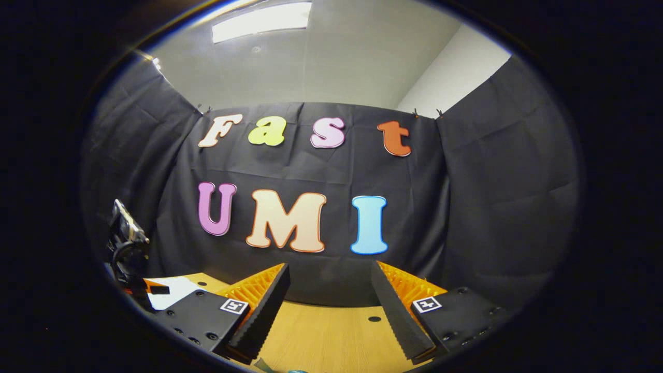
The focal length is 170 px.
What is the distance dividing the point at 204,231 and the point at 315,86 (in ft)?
8.021

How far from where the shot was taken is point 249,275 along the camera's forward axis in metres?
0.635

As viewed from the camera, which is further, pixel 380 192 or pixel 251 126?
pixel 251 126

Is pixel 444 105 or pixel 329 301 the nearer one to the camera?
pixel 329 301

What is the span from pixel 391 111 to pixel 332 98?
1.703m

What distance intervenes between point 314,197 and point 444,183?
74.2 centimetres

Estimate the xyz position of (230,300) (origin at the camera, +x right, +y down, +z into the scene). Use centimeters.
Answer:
(-6.0, 7.4, 6.3)

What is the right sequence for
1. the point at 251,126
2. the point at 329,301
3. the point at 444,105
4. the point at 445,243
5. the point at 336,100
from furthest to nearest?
the point at 336,100 → the point at 444,105 → the point at 251,126 → the point at 445,243 → the point at 329,301

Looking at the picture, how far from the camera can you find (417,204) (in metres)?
0.764

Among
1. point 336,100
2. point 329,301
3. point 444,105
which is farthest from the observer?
point 336,100

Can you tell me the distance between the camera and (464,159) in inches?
27.40

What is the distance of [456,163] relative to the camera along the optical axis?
2.489ft

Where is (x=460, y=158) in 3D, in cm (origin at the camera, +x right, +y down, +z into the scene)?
(73.5, -20.7, 72.5)

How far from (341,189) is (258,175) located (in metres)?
0.423

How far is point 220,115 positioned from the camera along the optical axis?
96.2 centimetres

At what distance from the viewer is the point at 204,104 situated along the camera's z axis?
7.008 ft

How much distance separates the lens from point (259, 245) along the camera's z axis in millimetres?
670

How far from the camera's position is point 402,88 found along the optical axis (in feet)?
6.025

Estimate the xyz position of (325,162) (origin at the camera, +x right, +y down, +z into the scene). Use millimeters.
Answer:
(-32, -161, 838)

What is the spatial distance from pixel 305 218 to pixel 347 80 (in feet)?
7.329

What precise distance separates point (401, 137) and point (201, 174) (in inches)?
48.50

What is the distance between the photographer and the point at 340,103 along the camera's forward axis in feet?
3.307

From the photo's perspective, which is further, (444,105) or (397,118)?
(444,105)
